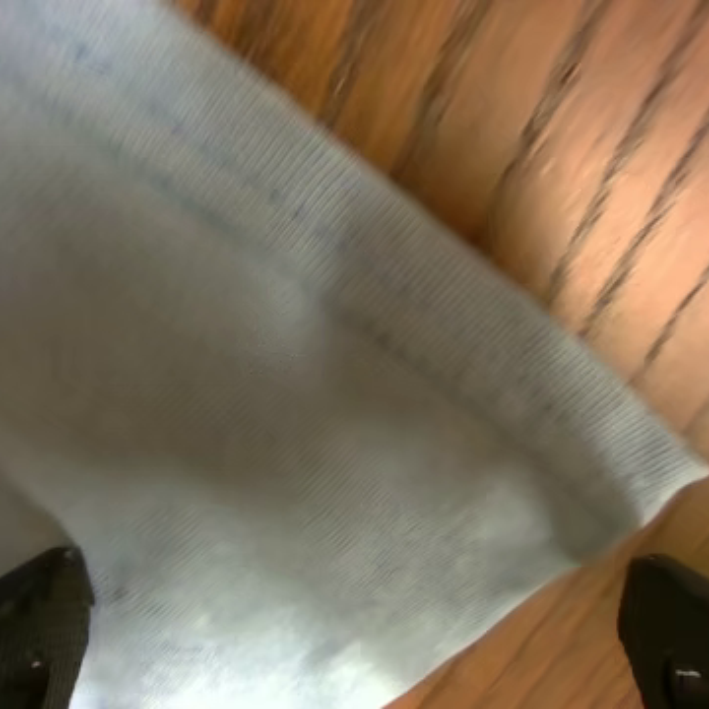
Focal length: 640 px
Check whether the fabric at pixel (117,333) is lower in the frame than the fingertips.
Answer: No.
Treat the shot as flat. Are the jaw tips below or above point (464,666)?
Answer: Above.
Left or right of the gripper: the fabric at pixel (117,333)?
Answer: Left.
